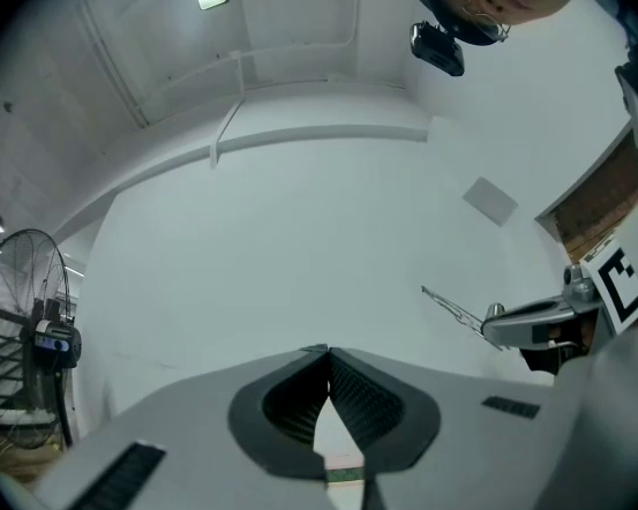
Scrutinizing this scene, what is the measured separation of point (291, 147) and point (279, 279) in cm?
71.5

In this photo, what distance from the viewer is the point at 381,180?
0.697m

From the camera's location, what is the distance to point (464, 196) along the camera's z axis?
640mm

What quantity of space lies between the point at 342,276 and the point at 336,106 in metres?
1.119

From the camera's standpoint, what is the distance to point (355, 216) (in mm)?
614

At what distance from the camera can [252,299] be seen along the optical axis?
499 mm

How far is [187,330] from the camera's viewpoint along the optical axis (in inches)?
18.19

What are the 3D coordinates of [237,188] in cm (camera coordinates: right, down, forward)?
(-36.3, -29.6, 71.8)

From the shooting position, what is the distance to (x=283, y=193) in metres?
0.684

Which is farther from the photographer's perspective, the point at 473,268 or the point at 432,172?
the point at 432,172

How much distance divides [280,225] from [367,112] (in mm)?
949

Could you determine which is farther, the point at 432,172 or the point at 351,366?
the point at 432,172

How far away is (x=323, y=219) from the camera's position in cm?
61.3

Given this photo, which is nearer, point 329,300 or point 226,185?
point 329,300

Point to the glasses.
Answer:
[452, 308]

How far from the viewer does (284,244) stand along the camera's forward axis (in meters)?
0.578

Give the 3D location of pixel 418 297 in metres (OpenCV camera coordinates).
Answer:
(0.302, 0.126, 0.474)

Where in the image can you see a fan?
(38,331)

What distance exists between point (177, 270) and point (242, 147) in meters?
0.743
